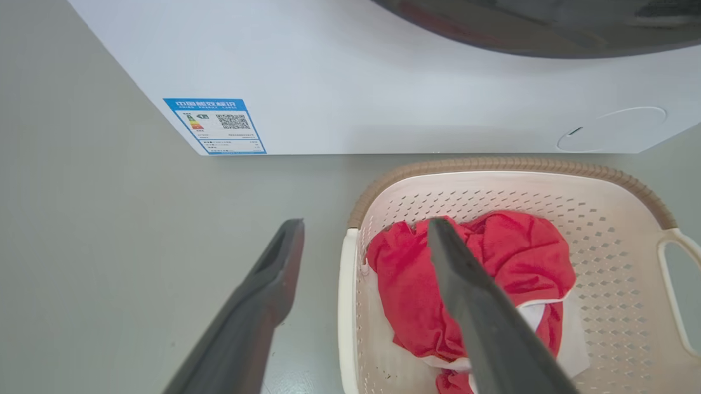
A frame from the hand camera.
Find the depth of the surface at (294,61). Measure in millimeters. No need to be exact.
239
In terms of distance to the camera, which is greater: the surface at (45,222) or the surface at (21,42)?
surface at (21,42)
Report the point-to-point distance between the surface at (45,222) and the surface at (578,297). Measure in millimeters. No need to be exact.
641
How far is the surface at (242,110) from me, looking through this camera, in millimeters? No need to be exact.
306
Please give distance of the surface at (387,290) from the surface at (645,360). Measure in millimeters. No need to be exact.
246
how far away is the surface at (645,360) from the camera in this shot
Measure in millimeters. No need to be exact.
262
